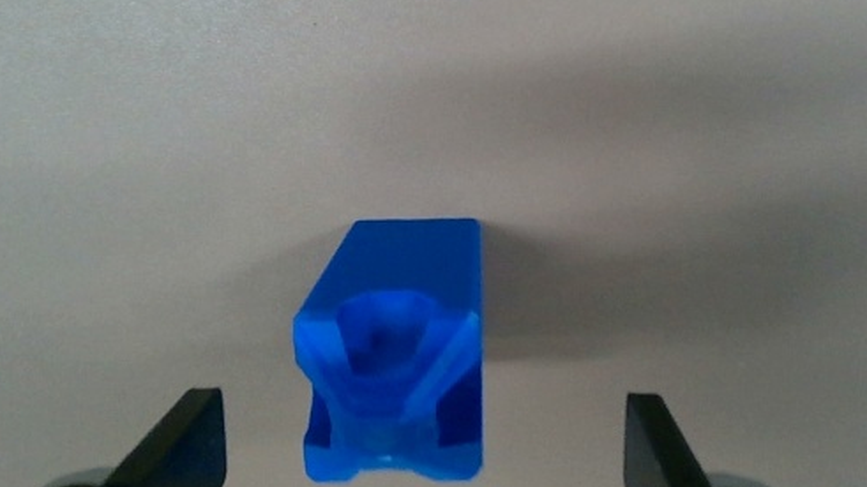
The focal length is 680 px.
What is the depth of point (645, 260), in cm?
24.2
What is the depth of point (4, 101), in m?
0.23
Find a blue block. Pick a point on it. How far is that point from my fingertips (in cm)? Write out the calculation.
Where the fingertips would meet: at (436, 391), depth ≈ 15.5 cm
Blue block: at (387, 332), depth ≈ 16.8 cm
Forward = object depth − fingertip depth = 16.8 − 15.5 = 1.3 cm
Right of the fingertips ≈ -1.3 cm
Down from the fingertips ≈ -1.0 cm
Total distance = √(forward² + right² + down²) = √(1.3² + (-1.3)² + (-1.0)²) = 2.1 cm
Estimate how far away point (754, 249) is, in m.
0.24
